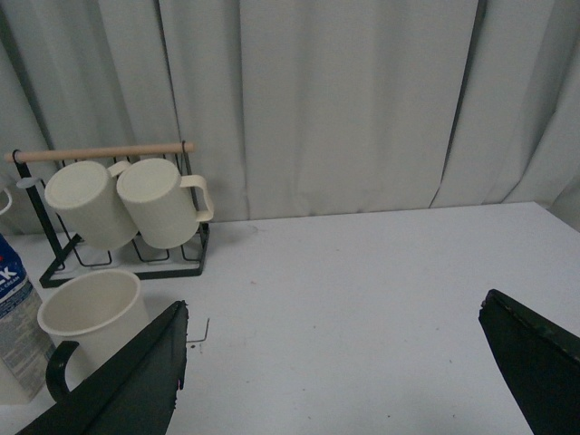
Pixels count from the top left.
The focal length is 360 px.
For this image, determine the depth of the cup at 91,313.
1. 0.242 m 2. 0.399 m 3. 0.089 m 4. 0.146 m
2. 0.399 m
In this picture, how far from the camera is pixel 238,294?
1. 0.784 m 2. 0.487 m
2. 0.487 m
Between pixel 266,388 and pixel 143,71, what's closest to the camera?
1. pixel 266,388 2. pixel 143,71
1. pixel 266,388
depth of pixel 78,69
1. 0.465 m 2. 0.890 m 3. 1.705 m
1. 0.465 m
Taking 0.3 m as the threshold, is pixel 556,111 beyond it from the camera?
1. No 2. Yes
2. Yes
